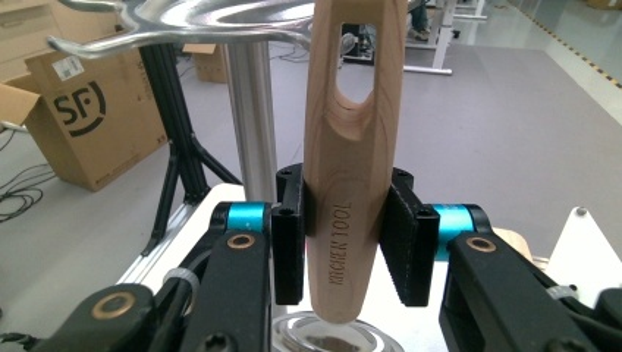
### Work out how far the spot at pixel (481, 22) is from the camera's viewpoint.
In camera coordinates, the spot at pixel (481, 22) has a depth of 411.8 cm.

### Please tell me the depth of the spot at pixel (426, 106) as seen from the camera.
The z-distance from the camera to the spot at pixel (426, 106) is 225.6 cm.

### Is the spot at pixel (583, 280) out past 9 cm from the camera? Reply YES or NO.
YES

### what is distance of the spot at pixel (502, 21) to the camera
The range from the camera to the spot at pixel (502, 21) is 415.0 cm.

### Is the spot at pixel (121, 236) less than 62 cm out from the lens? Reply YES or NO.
NO

